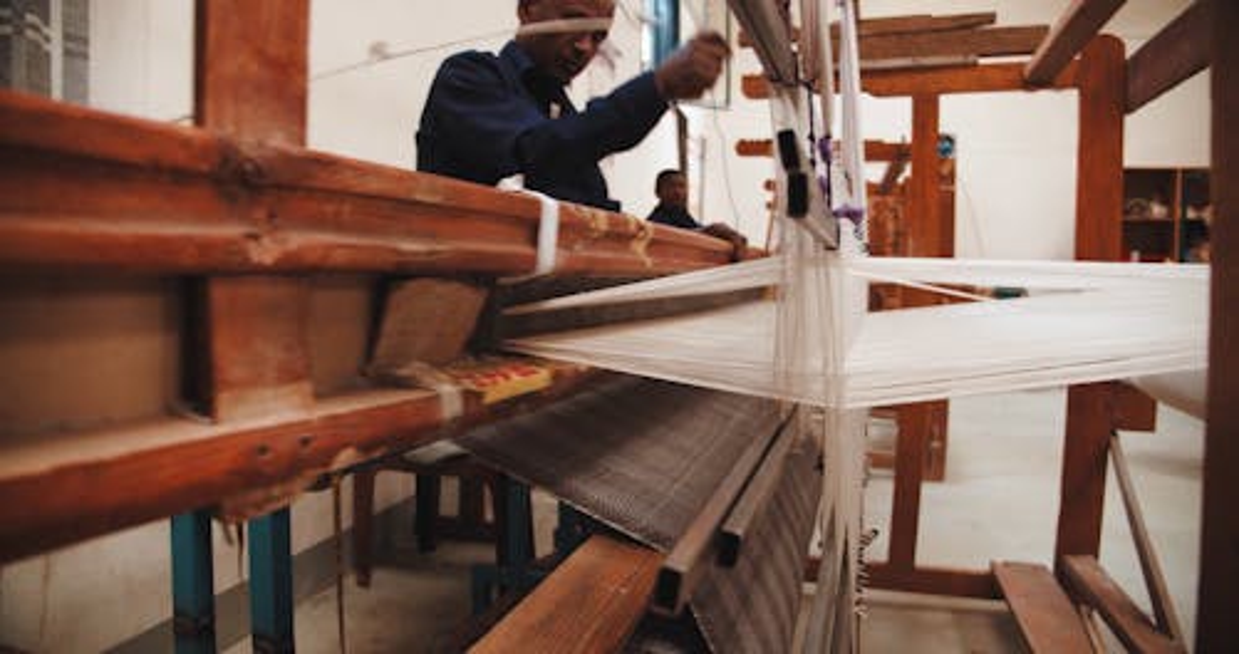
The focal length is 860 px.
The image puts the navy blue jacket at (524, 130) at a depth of 1.6 m.
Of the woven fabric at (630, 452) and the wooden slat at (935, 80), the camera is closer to the woven fabric.
